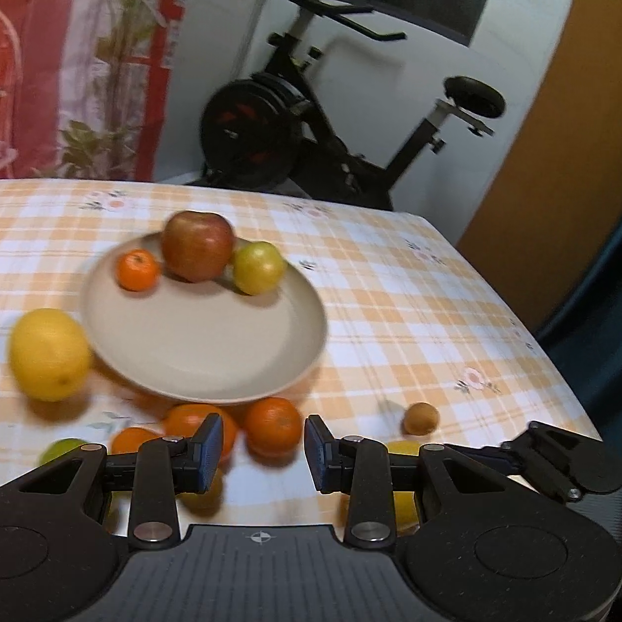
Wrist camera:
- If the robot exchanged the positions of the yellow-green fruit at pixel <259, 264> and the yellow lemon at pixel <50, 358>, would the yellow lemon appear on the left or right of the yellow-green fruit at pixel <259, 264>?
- Right
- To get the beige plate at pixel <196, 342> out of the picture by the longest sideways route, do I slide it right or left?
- Right
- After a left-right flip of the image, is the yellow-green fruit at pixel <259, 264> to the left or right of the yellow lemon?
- Left
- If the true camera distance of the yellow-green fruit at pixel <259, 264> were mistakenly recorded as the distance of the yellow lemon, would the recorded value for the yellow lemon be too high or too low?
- Too high
